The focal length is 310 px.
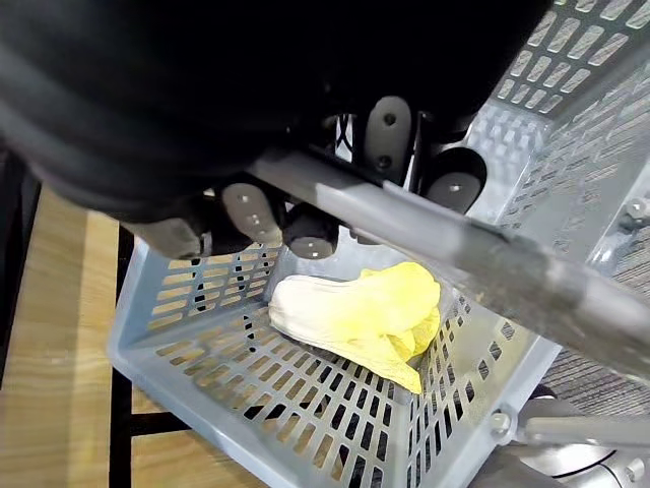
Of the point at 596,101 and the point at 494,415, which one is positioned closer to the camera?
the point at 494,415

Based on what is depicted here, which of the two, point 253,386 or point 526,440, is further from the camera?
point 253,386

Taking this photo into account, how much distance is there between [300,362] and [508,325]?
7.39 inches

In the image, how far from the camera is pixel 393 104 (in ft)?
0.211

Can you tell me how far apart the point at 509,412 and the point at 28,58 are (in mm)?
188

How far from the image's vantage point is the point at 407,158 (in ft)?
0.245

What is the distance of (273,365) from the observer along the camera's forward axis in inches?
11.14

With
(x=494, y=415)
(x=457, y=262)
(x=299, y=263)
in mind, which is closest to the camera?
(x=457, y=262)

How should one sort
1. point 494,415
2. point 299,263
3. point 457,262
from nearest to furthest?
point 457,262, point 494,415, point 299,263

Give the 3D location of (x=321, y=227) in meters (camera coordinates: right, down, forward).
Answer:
(0.001, -0.008, 0.086)

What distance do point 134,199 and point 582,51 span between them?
309 mm

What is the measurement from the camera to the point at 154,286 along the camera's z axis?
23.8 cm

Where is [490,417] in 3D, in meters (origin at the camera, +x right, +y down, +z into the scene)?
(0.081, 0.075, 0.143)

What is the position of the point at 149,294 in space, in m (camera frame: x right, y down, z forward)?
(-0.129, 0.030, 0.238)

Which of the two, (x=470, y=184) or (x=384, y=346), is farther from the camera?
(x=384, y=346)

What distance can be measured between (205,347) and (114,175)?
0.244m

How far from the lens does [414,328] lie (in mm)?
323

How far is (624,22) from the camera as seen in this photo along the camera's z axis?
188 millimetres

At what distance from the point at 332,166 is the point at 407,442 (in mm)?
258

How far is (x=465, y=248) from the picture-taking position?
0.064m

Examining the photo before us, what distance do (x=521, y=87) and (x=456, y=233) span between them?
307 mm

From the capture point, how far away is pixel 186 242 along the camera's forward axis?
92 mm

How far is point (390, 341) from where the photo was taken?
31.7 centimetres
